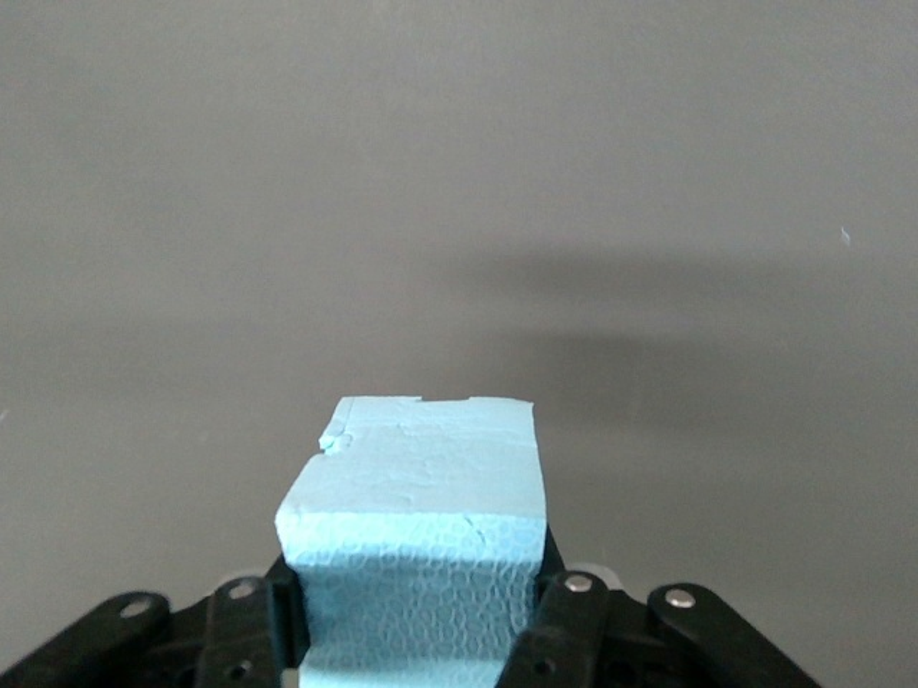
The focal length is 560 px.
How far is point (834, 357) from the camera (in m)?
0.433
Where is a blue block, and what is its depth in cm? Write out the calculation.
Pixel: (412, 523)
Endpoints: (281, 542), (542, 542)
Size in pixels = 542 − 281 = 261 px
True size ≈ 5.5 cm
Distance from the camera = focal length × true size ÷ size in pixels = 560 × 5.5 ÷ 261 = 11.8 cm
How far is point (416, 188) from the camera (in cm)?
40.1
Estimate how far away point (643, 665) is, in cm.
10.3
